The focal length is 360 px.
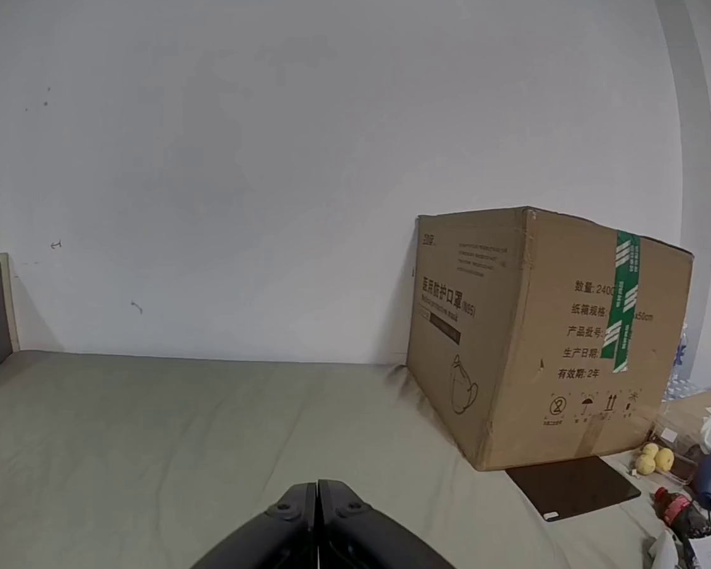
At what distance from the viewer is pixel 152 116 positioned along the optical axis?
0.968m

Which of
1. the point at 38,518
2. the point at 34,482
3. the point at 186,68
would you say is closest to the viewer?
the point at 38,518

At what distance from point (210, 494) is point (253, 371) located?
0.542 meters

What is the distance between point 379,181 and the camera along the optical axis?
3.643ft

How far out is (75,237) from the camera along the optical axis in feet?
3.206

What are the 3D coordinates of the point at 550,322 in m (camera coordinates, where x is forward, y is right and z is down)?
(0.576, 0.346, 0.057)

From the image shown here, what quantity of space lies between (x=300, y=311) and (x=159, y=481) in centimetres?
71.3

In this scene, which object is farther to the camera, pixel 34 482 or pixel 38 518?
pixel 34 482

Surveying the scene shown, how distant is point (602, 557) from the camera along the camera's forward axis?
35.8 centimetres

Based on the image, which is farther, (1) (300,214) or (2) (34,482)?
(1) (300,214)

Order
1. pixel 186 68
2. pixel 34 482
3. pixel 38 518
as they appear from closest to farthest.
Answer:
1. pixel 38 518
2. pixel 34 482
3. pixel 186 68

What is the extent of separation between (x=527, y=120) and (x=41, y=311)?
1.911 meters

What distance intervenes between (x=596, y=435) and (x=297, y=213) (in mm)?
1005

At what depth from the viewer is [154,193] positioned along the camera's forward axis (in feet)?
3.304

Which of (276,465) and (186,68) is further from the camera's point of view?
(186,68)

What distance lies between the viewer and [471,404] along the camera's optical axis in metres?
0.692

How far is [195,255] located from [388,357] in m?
0.721

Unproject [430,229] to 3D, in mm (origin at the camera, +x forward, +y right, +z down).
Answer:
(1043, 220, -163)

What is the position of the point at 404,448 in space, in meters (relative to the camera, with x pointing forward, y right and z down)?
(0.681, 0.107, 0.333)

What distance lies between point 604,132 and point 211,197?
5.028 ft

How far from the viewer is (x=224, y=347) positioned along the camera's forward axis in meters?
1.111

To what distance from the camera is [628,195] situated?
125.1 centimetres

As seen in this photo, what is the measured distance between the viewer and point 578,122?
3.843ft
